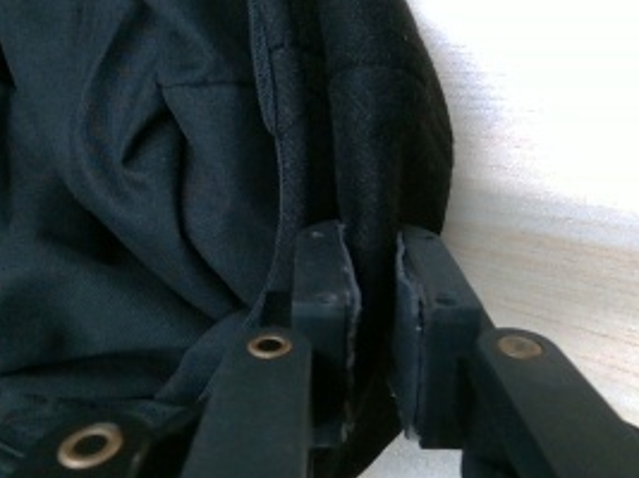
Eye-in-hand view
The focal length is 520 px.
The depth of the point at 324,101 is 96 mm.
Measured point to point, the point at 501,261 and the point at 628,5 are 72 mm apart.
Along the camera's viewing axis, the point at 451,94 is 149 mm out.
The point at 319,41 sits 95 mm from the camera.
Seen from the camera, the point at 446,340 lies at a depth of 75 mm.
